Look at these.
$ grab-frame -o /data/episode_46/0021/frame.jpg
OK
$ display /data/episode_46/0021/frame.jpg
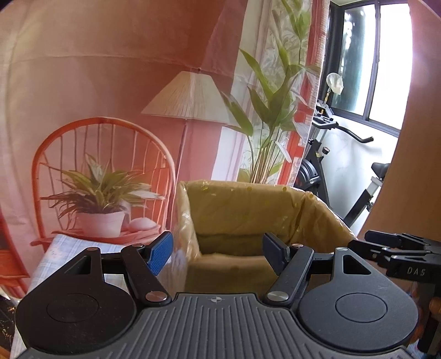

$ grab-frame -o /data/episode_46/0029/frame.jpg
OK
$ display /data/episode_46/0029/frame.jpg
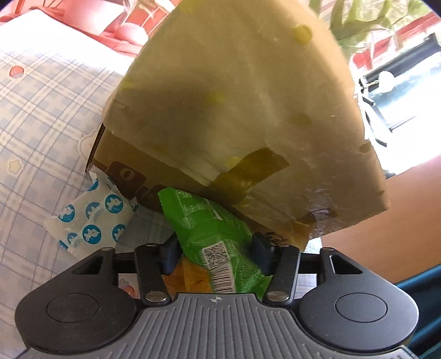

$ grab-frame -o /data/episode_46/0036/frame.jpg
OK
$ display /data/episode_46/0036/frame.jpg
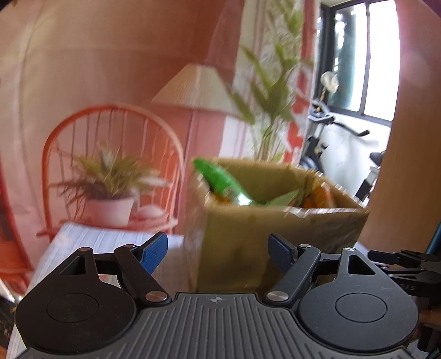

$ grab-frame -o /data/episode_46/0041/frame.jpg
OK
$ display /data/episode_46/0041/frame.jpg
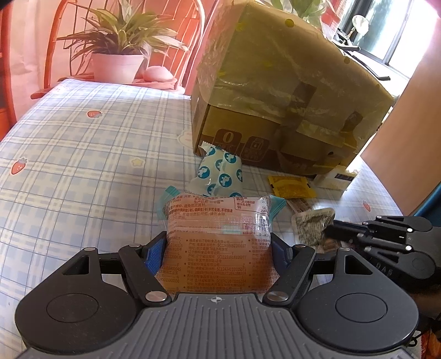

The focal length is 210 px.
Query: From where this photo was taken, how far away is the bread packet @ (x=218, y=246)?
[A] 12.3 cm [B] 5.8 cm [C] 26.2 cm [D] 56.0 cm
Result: A
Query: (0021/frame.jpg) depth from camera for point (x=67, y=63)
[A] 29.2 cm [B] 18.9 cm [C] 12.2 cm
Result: A
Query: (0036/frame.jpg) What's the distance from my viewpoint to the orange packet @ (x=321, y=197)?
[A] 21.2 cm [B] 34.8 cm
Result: B
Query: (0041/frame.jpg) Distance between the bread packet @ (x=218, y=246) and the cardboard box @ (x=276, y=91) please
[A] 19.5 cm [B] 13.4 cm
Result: A
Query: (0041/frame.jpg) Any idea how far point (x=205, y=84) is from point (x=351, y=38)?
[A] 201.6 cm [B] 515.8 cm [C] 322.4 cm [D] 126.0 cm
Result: A
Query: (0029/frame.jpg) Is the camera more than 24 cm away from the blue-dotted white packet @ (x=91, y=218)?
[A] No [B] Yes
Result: A
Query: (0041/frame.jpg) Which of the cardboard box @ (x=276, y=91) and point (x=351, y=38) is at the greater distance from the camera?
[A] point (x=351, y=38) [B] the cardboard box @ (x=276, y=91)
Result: A
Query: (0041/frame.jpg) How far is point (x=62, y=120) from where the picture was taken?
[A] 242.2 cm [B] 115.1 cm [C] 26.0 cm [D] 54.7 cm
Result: C
